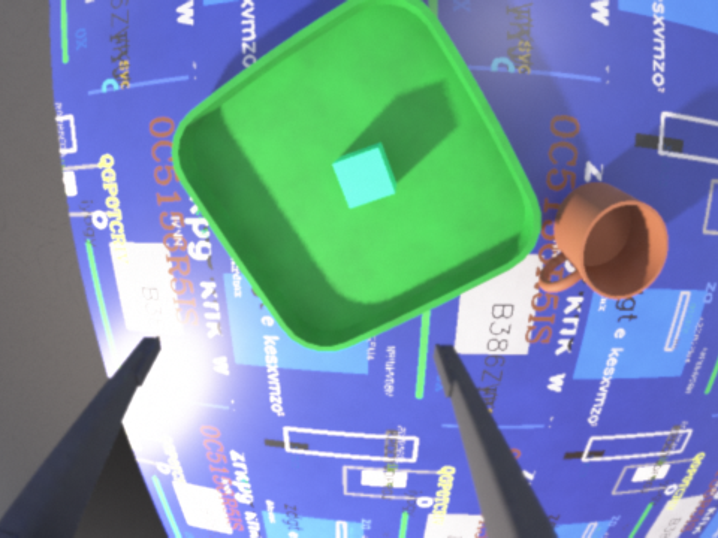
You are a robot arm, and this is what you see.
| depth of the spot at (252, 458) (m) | 0.586 |
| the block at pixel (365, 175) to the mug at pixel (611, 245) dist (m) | 0.261 |
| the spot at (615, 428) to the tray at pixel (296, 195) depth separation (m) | 0.070 |
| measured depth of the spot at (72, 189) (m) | 0.464 |
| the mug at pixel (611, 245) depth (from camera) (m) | 0.421 |
